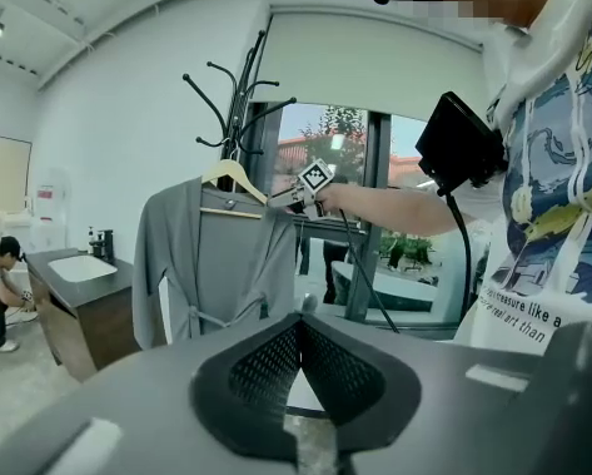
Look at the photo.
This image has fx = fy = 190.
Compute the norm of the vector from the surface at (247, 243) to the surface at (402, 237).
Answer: 39.2 inches
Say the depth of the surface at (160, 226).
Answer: 18.4 inches
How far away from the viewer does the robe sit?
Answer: 20.7 inches
